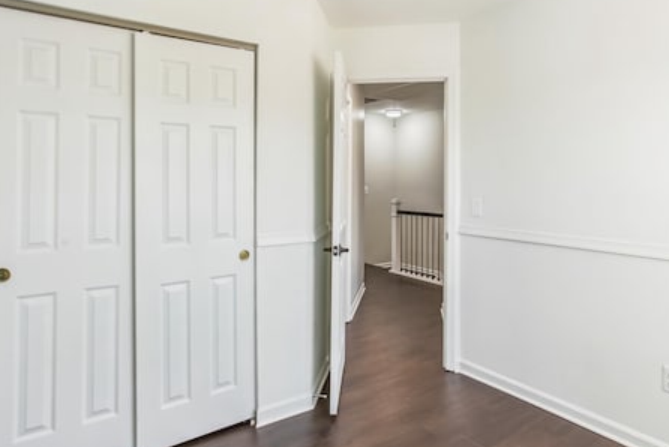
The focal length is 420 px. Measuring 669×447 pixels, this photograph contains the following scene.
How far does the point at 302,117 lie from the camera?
94.7 inches

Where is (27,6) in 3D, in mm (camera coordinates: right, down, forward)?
(-1249, -885, 1782)

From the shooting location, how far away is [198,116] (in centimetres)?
214

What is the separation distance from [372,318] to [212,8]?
302 centimetres

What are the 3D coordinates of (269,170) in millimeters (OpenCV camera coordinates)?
(-351, -289, 2310)

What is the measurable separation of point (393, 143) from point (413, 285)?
2.59m

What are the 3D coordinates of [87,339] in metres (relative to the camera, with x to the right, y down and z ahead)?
(-1.10, 0.52, 1.93)

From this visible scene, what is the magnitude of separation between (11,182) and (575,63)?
276 centimetres

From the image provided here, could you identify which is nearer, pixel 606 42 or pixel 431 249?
pixel 606 42

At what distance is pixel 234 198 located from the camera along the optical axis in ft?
7.37

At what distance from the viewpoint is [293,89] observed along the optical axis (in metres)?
2.37

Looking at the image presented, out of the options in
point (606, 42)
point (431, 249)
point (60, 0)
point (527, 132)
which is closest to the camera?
point (60, 0)

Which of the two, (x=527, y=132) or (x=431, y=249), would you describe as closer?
(x=527, y=132)

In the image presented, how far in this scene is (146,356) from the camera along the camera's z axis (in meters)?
2.04

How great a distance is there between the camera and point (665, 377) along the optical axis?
6.33 ft

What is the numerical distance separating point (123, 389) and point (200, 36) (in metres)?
1.74

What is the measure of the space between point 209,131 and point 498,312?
6.80 ft

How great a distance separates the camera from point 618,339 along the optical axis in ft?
6.89

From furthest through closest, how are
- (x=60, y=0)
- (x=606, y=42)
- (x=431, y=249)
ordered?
(x=431, y=249) → (x=606, y=42) → (x=60, y=0)

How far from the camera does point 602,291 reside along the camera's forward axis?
216cm

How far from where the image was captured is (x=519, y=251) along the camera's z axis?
257 cm

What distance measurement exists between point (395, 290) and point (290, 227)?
3186 millimetres
